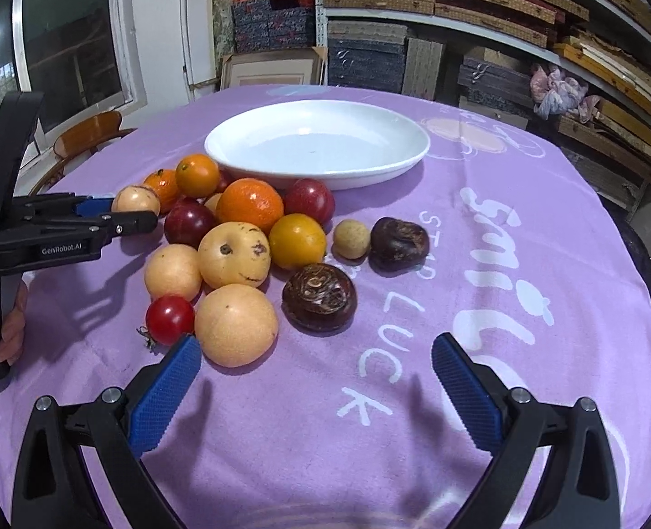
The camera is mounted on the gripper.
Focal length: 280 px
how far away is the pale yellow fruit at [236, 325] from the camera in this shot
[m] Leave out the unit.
0.131

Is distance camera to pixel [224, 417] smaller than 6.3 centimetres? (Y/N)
N

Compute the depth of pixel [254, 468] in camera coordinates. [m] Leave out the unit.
0.106

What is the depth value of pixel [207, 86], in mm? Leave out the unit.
1326

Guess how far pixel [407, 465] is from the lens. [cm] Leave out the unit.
10.7

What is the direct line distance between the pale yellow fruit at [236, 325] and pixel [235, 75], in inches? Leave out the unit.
65.8

